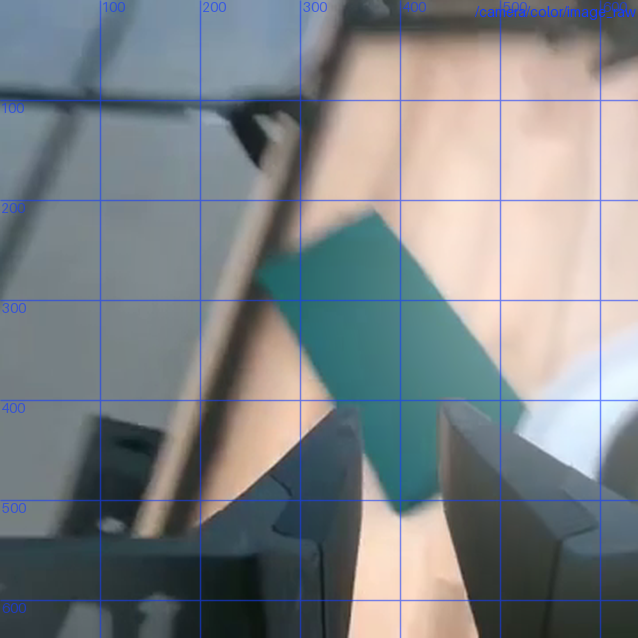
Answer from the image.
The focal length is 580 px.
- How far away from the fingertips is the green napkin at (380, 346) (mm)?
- 342 millimetres
